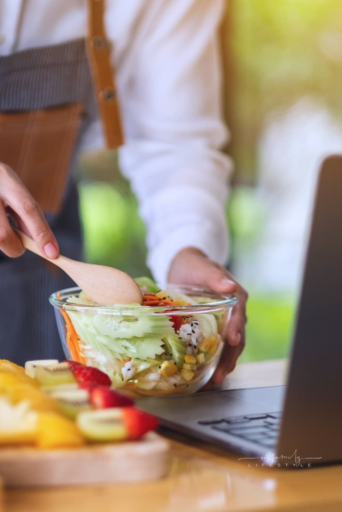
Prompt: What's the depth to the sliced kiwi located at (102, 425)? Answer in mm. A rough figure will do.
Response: 808 mm

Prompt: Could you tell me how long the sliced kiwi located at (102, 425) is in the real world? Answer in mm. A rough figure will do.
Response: 42 mm

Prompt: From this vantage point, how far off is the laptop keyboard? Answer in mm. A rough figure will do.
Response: 900 mm

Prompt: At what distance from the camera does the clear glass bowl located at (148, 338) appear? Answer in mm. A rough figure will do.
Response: 1011 mm

